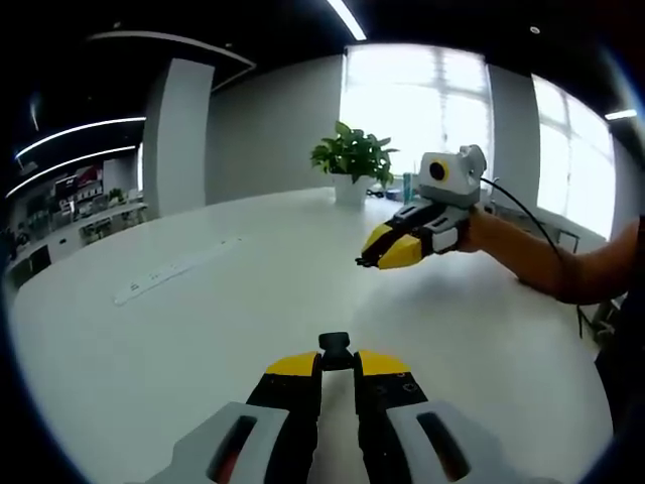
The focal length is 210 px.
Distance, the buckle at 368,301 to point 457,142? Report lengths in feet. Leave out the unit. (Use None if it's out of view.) None
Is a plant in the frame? Yes
